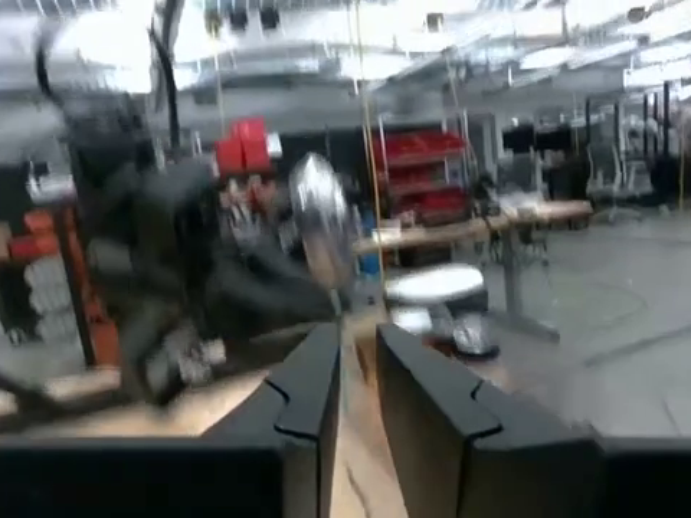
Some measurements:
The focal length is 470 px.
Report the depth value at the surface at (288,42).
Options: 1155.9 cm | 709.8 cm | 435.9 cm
435.9 cm
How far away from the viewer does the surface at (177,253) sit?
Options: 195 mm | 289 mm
289 mm
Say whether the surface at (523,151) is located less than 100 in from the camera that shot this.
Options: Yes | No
No
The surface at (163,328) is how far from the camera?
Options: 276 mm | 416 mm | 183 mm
276 mm
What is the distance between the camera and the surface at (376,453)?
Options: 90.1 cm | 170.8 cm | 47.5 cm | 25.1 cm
47.5 cm
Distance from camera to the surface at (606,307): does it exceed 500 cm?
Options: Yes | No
No
